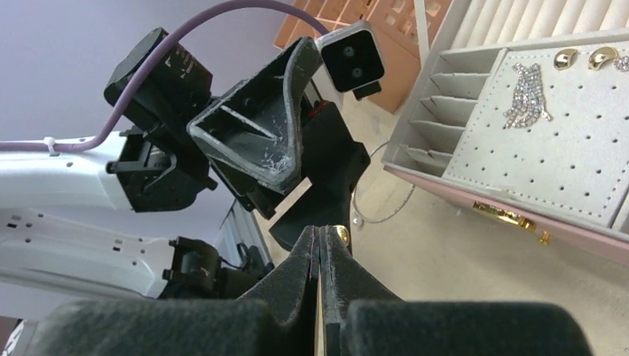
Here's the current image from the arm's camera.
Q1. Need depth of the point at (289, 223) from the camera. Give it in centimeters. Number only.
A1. 26.5

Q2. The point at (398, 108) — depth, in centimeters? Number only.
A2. 46.4

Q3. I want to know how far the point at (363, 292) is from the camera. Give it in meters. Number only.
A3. 0.080

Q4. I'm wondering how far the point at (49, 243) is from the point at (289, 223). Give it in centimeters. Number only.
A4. 32.4

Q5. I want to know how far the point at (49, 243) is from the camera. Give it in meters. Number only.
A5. 0.428

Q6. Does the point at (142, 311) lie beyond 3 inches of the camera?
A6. Nope

